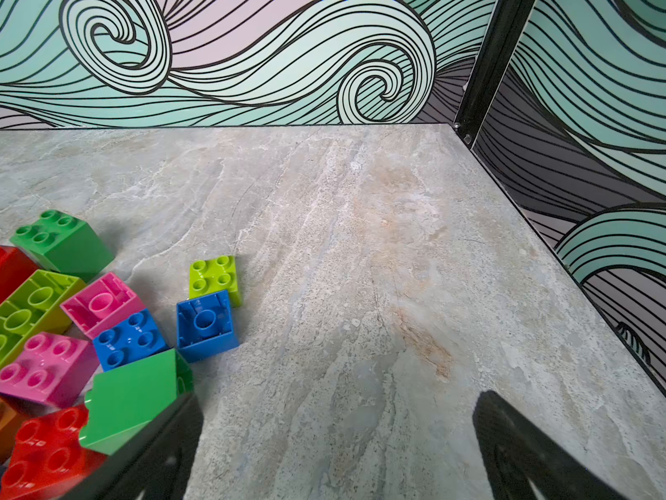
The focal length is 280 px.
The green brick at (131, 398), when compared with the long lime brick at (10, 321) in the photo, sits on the right.
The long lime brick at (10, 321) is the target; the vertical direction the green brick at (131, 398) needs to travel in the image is up.
